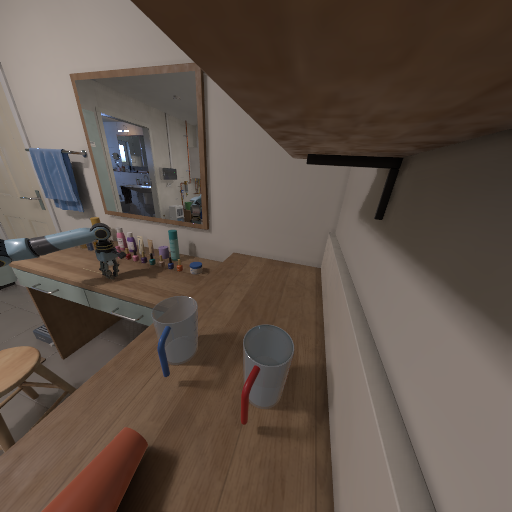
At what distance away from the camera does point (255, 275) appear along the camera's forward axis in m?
0.878

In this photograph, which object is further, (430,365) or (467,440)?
(430,365)

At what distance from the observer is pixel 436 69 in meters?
0.077

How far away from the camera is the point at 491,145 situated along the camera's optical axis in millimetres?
156

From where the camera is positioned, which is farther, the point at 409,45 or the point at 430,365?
the point at 430,365

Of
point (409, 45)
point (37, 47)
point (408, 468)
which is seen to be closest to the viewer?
point (409, 45)

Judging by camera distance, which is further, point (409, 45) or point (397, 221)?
point (397, 221)

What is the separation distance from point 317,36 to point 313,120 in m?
0.101

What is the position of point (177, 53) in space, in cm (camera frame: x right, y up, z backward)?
(-35.3, 91.1, -83.1)

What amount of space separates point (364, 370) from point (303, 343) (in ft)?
0.974

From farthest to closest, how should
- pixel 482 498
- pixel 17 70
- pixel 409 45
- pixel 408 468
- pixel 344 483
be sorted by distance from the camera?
pixel 17 70 → pixel 344 483 → pixel 408 468 → pixel 482 498 → pixel 409 45

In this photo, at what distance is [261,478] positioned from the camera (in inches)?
11.37

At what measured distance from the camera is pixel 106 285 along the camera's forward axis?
861 millimetres

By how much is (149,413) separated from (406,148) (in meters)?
0.608

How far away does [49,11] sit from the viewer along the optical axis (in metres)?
0.925

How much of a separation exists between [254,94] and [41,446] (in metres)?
0.577

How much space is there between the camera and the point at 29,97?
114.3 centimetres

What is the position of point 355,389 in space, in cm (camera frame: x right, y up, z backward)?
(14.3, -19.2, -26.6)

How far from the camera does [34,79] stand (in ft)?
3.568

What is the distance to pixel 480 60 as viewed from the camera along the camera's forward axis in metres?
0.070

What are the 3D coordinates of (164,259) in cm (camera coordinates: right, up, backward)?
(-56.9, -2.2, -114.9)

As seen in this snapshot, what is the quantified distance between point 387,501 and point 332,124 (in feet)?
1.080

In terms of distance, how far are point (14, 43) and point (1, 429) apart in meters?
1.950
